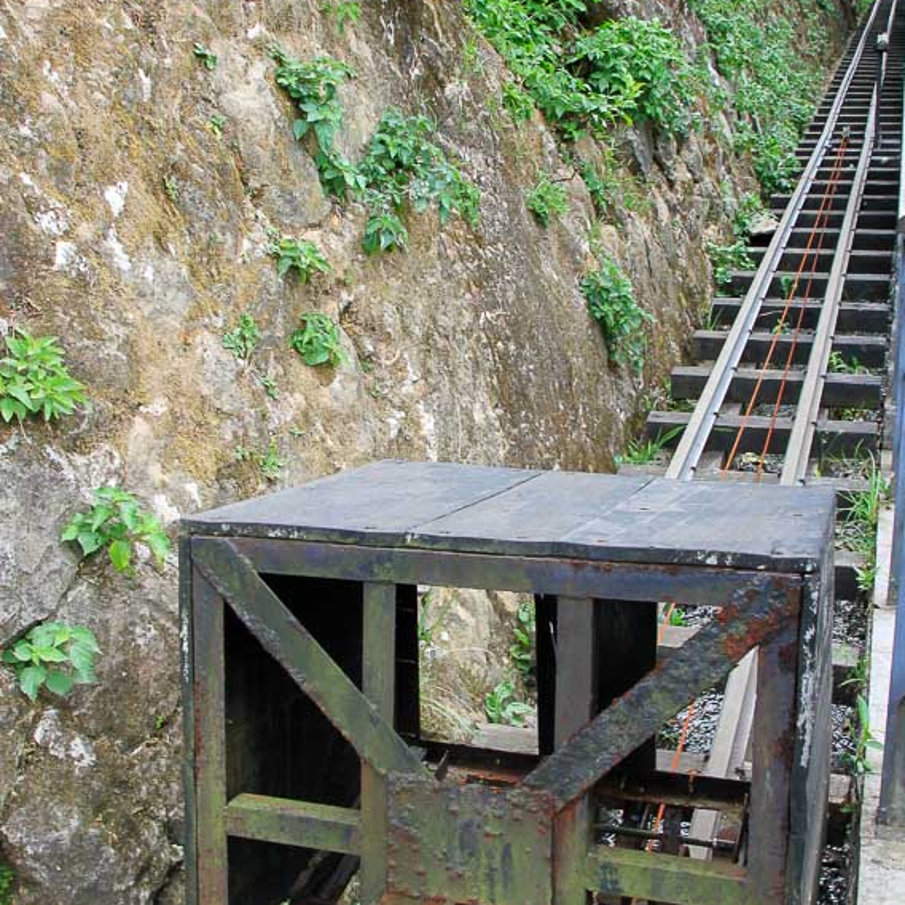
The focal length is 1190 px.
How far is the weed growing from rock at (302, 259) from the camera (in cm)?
462.9
